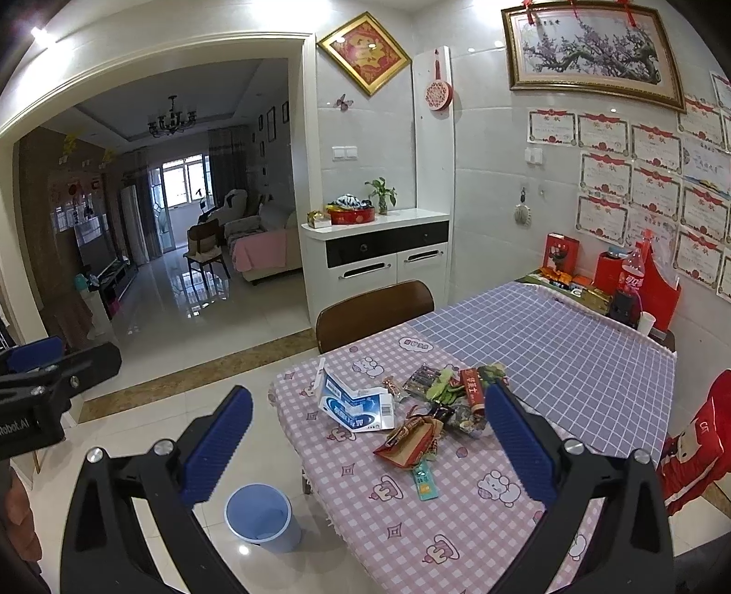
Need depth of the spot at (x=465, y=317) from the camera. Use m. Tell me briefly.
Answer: Roughly 0.90 m from the viewpoint.
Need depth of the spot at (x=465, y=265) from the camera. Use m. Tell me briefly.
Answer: Roughly 1.83 m from the viewpoint.
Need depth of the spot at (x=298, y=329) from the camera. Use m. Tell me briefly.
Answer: Roughly 2.27 m from the viewpoint.
